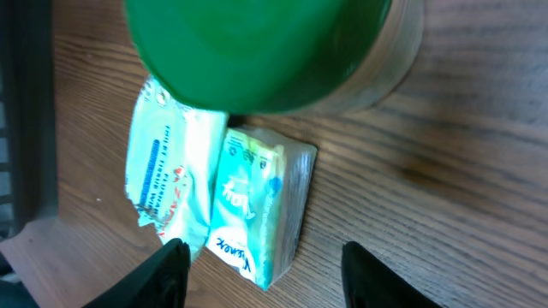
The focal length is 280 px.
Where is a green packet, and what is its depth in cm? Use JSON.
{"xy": [265, 161], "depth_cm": 12.6}
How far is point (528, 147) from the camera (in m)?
0.097
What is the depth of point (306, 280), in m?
0.155
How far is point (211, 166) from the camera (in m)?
0.144
